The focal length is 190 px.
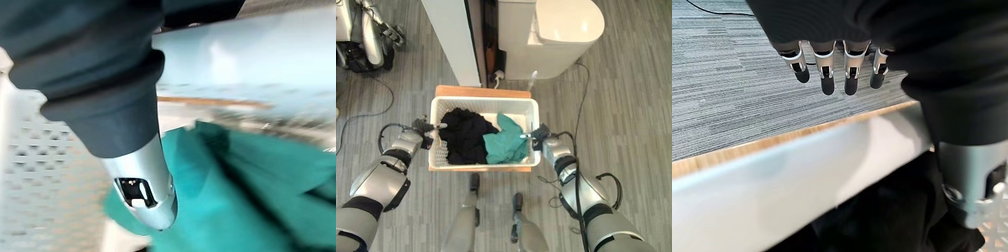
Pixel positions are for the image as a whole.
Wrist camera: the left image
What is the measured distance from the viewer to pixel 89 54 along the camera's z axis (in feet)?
0.154

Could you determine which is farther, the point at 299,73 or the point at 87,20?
the point at 299,73

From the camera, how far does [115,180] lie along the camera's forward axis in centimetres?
6.9

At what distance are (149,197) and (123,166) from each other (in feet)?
0.060

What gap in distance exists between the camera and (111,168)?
65 mm

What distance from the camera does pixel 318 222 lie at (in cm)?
12.1

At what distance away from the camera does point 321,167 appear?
5.00 inches

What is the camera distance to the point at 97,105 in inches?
2.03

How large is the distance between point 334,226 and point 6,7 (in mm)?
176

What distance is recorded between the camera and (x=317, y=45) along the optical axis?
0.080 metres

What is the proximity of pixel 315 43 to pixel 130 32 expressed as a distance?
0.073 m

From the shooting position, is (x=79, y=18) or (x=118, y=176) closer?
(x=79, y=18)

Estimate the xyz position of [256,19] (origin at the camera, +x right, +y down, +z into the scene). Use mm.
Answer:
(37, -44, 85)

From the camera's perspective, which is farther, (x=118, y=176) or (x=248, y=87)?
(x=248, y=87)

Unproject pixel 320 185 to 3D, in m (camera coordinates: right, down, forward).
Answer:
(0.094, 0.037, 0.126)

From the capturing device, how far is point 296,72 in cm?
8.6

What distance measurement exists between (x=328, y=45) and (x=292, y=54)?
12mm
